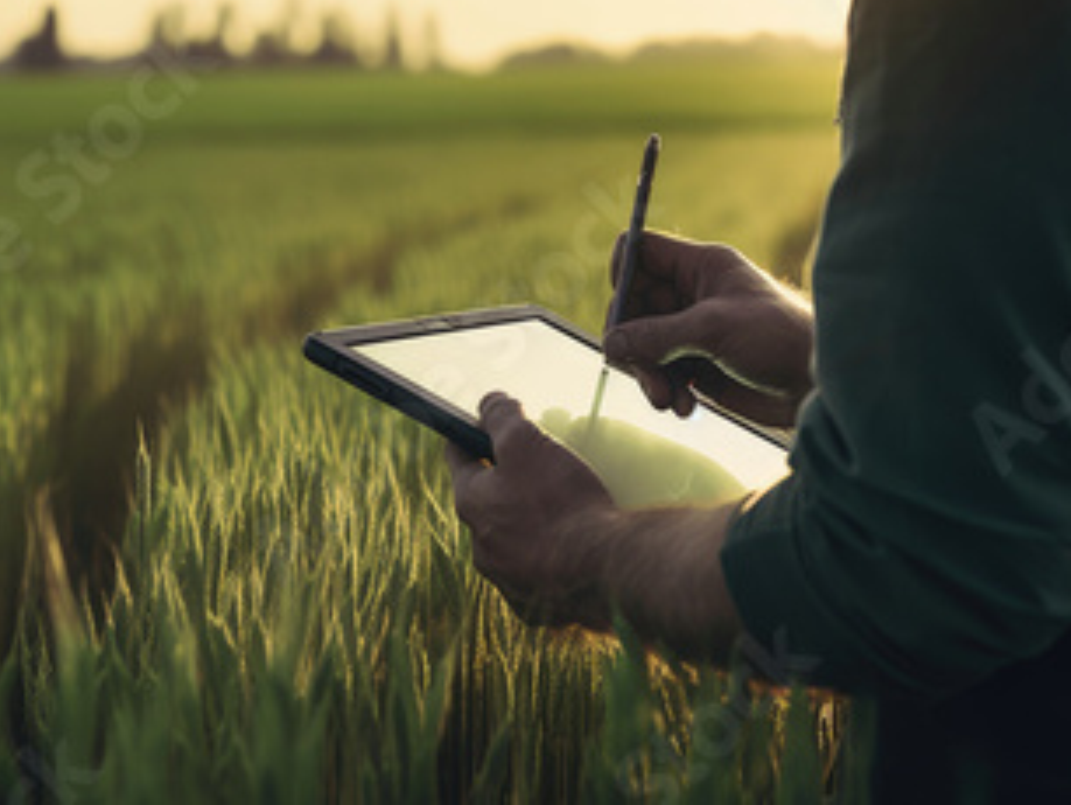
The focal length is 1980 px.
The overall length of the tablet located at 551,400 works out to 0.228 meters.
